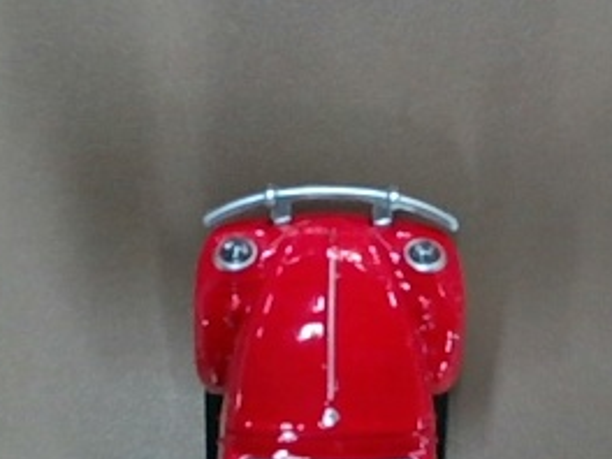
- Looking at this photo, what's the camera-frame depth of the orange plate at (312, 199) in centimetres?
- This photo doesn't show any orange plate.
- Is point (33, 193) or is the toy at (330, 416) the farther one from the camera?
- point (33, 193)
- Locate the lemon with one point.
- I don't see the lemon anywhere in the frame.
